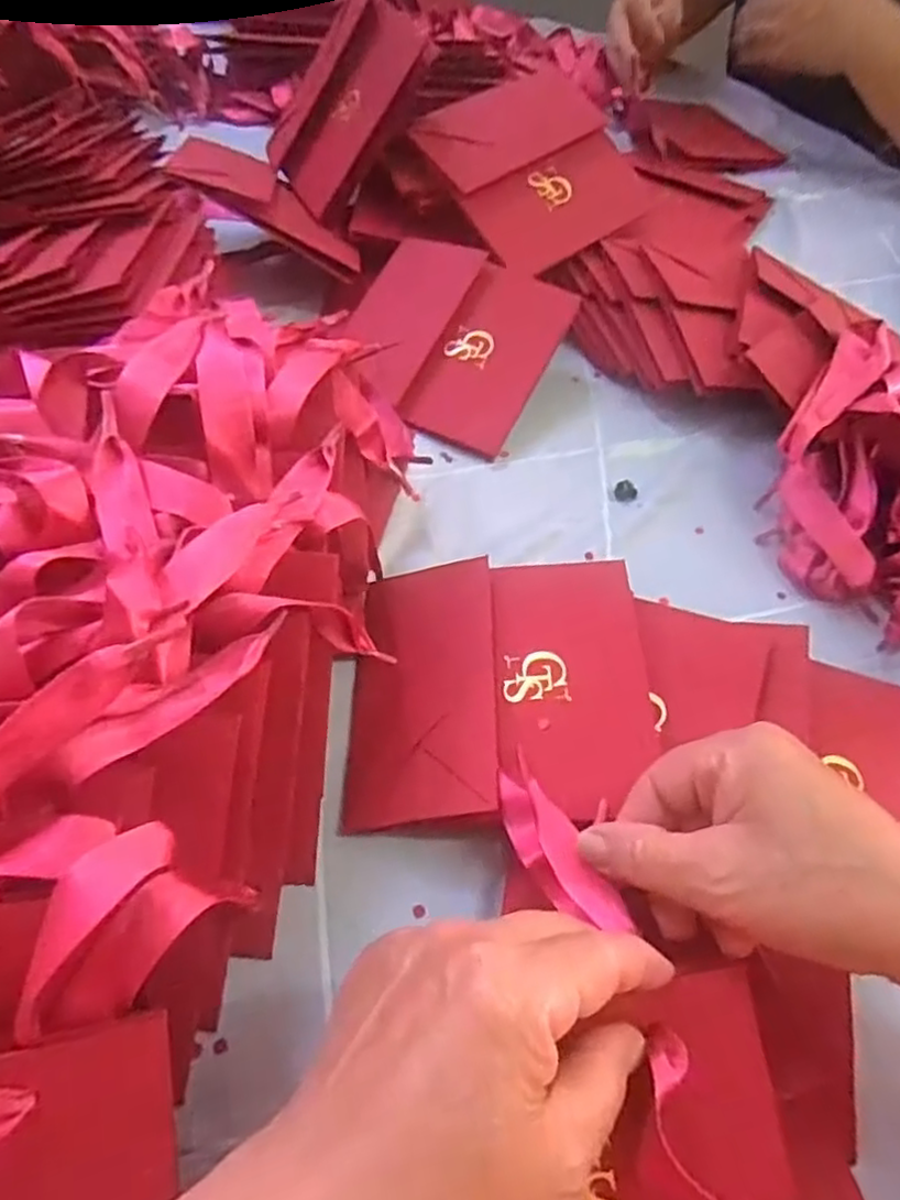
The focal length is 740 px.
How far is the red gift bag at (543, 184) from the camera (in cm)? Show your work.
Edges: (483, 91), (584, 249)
Actual size ≈ 13.9 cm
Size in the image = √((584 - 483)² + (249 - 91)²) = 188 px
Depth = focal length × actual size / size in the image = 740 × 13.9 / 188 = 54.7 cm
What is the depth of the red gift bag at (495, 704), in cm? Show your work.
Edges: (351, 706), (653, 706)
Actual size ≈ 14.3 cm
Size in the image = 653 - 351 = 302 px
Depth = focal length × actual size / size in the image = 740 × 14.3 / 302 = 35.0 cm
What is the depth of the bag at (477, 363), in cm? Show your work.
Edges: (364, 295), (538, 383)
Actual size ≈ 13.1 cm
Size in the image = √((538 - 364)² + (383 - 295)²) = 195 px
Depth = focal length × actual size / size in the image = 740 × 13.1 / 195 = 49.7 cm
